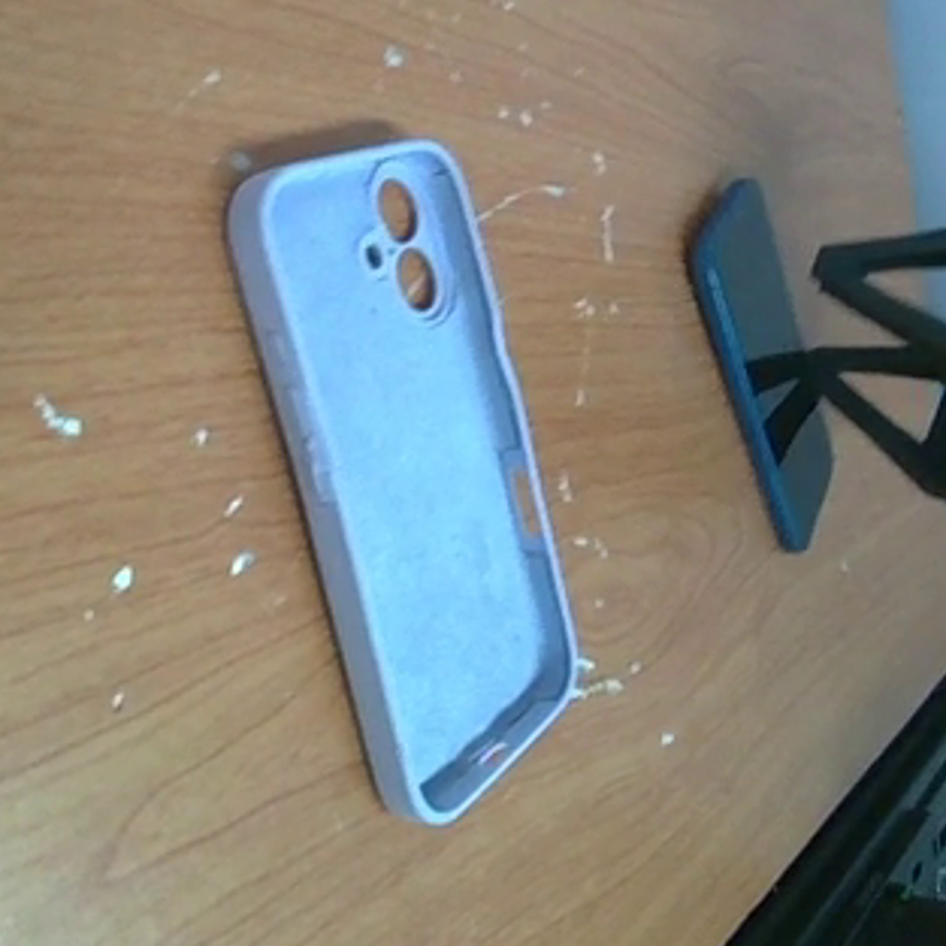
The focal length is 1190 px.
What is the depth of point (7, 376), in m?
0.200
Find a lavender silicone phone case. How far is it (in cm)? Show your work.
Location: (403, 415)
Endpoints: (332, 157), (498, 776)
Size in pixels = √((498 - 332)² + (776 - 157)²) = 641 px
Actual size ≈ 15.2 cm
Distance from the camera = focal length × actual size / size in pixels = 1190 × 15.2 / 641 = 28.2 cm
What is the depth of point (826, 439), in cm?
53.4
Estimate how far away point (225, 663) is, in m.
0.233
